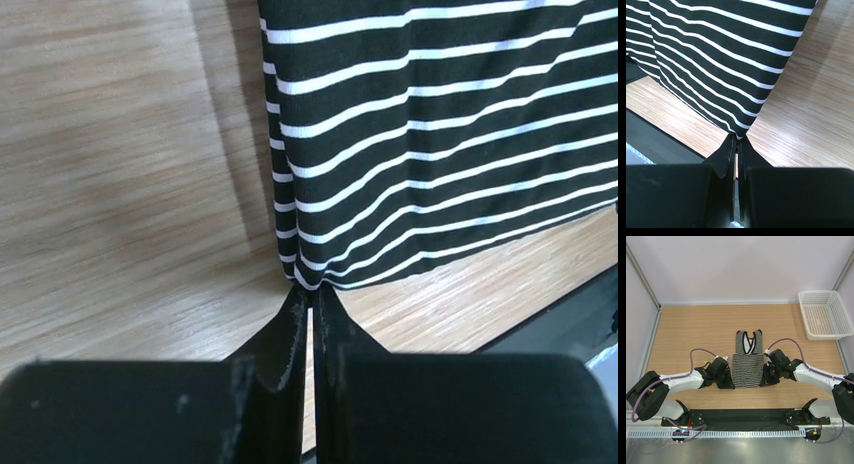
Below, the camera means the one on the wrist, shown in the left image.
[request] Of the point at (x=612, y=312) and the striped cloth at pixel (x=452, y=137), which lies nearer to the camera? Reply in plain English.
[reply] The striped cloth at pixel (x=452, y=137), it seems.
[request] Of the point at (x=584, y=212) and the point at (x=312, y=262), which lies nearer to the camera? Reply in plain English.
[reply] The point at (x=312, y=262), it seems.
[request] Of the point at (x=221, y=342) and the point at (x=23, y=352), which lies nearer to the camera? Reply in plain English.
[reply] The point at (x=23, y=352), it seems.
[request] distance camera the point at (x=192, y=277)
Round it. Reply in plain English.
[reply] 13 centimetres, roughly.
